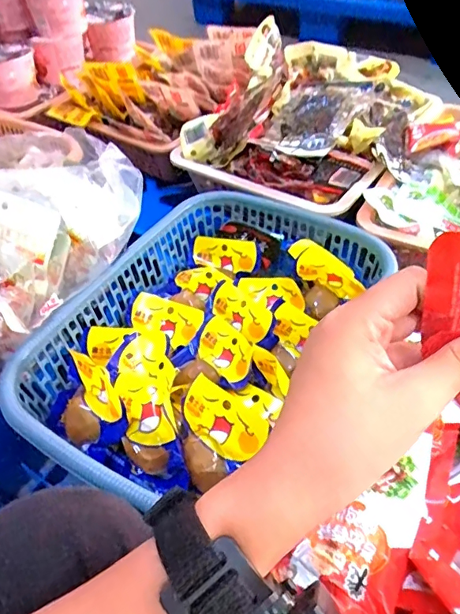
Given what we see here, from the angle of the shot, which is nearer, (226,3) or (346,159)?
(346,159)

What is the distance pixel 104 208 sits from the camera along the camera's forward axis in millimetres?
524

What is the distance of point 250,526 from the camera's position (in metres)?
0.20

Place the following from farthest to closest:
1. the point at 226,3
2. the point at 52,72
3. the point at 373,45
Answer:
the point at 226,3
the point at 373,45
the point at 52,72

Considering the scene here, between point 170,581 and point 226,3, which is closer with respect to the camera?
point 170,581

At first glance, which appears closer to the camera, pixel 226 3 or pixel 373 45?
pixel 373 45

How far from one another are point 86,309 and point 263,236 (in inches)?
8.69

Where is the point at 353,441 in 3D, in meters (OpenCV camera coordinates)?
(0.049, 0.053, 0.193)

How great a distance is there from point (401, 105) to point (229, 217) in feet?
1.04

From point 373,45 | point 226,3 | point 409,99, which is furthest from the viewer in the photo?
point 226,3

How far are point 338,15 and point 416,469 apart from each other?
5.182 ft

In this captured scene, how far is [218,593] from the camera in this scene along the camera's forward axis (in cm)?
18.7

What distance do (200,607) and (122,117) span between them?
28.12 inches

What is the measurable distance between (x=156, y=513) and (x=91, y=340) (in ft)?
0.86

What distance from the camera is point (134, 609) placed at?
0.19 metres

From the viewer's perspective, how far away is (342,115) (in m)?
0.60

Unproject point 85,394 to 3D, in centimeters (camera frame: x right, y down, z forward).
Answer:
(-12.0, 7.3, 40.7)

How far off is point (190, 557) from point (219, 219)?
434 mm

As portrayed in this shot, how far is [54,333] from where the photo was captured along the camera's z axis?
1.415ft

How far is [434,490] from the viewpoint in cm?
30.8

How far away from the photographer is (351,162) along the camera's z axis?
526 millimetres

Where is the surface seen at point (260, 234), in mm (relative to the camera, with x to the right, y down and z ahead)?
(36, -84, 567)

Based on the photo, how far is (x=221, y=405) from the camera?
375mm
